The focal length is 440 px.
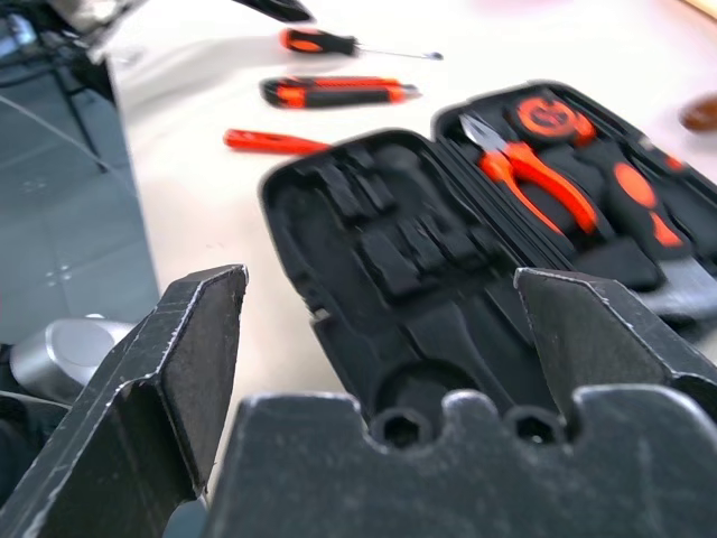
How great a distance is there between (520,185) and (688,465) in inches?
11.81

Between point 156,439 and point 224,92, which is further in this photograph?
point 224,92

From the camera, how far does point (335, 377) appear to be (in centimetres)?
26.2

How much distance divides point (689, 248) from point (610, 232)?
0.045 m

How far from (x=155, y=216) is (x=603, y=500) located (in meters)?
0.368

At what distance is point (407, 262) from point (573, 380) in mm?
204

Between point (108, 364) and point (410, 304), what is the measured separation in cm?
22.6

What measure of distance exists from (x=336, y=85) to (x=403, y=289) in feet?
0.772

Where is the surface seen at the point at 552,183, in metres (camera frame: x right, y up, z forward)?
(0.138, 0.057, 0.309)

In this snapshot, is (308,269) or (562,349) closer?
(562,349)

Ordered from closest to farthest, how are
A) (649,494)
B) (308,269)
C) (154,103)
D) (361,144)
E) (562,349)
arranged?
1. (649,494)
2. (562,349)
3. (308,269)
4. (361,144)
5. (154,103)

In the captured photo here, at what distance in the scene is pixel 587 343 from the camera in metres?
0.075

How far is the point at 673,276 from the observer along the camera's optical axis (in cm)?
26.6

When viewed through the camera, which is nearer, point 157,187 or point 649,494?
point 649,494

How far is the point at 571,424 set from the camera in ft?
0.168

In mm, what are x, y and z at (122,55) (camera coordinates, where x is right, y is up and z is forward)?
(-278, 251, 532)

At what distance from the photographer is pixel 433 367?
247 millimetres

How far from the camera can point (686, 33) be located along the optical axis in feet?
1.519

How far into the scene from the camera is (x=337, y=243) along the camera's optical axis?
310 millimetres

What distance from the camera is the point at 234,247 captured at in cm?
32.9

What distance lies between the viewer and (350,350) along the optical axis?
9.81 inches

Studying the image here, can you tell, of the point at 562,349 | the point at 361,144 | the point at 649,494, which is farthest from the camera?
the point at 361,144

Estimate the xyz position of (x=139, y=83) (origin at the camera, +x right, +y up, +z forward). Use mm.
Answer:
(-236, 200, 489)
